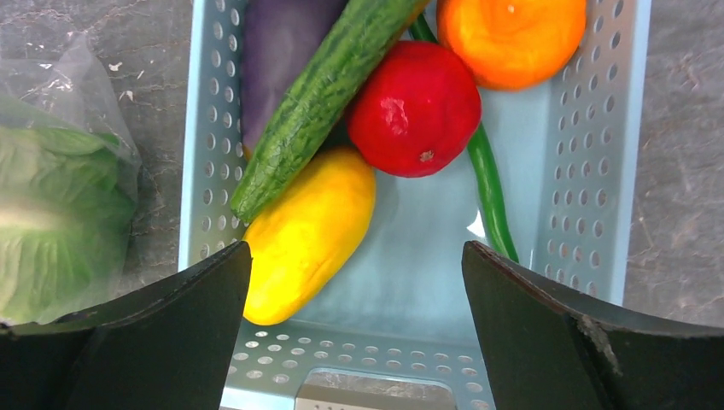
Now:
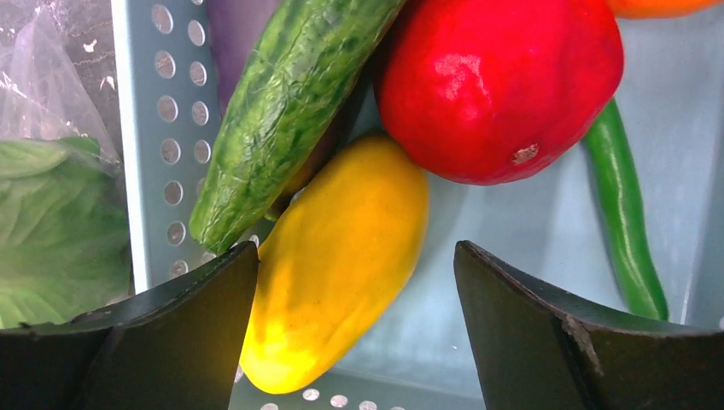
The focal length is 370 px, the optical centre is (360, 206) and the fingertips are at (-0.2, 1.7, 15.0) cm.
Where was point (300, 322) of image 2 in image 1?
[297, 261]
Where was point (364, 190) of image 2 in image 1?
[336, 178]
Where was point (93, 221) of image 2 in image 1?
[114, 196]
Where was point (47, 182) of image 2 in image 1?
[88, 161]
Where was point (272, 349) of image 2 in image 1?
[271, 282]
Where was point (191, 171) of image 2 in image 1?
[219, 156]
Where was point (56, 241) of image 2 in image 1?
[92, 205]
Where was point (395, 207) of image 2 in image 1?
[356, 189]
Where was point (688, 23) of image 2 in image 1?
[524, 97]
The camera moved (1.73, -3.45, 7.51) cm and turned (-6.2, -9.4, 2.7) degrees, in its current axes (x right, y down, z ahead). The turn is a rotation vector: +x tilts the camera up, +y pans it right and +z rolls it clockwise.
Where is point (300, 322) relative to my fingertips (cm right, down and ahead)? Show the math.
Same point in image 1: (297, 261)
Lens distortion: small
Corrected for the turn = (297, 261) rotated by (6.2, 9.4, -2.7) degrees = (360, 221)
Disparity in y = 221 - 322 = -101 px
Pixels from centre = 221 - 206 = 15 px
Depth = (focal length · move down - pixels from centre · move ahead) / disparity = (370 · (-3.45) - 15 · 7.51) / (-101) = (-1276.5 - 112.65) / (-101) = -1389.15 / (-101) = 13.8 cm
Right of the camera = (x - centre x) · depth / focal length = (300 - 360) · 13.8 / 370 = -2.2 cm
Down from the camera = (y - centre y) · depth / focal length = (322 - 206) · 13.8 / 370 = 4.3 cm
Offset = (right, down, depth) - fingertips = (-2.2, 4.3, 13.8) - (-0.2, 1.7, 15.0) = (-2.0, 2.6, -1.2) cm
Would the fingertips close on that exact spot? maybe
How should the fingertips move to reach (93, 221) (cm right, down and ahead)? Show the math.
Same point in image 1: (114, 196)
Lens distortion: small
Corrected for the turn = (114, 196) rotated by (6.2, 9.4, -2.7) degrees = (191, 168)
Disparity in x = 191 - 93 = 98 px
Pixels from centre = 191 - 360 = -169 px
Depth = (focal length · move right - pixels from centre · move ahead) / disparity = (370 · 1.73 - (-169) · 7.51) / 98 = (640.1 - (-1269.19)) / 98 = 1909.29 / 98 = 19.5 cm
Right of the camera = (x - centre x) · depth / focal length = (93 - 360) · 19.5 / 370 = -14.1 cm
Down from the camera = (y - centre y) · depth / focal length = (221 - 206) · 19.5 / 370 = 0.8 cm
Offset = (right, down, depth) - fingertips = (-14.1, 0.8, 19.5) - (-0.2, 1.7, 15.0) = (-13.9, -0.9, 4.5) cm
Would the fingertips close on that exact spot? no
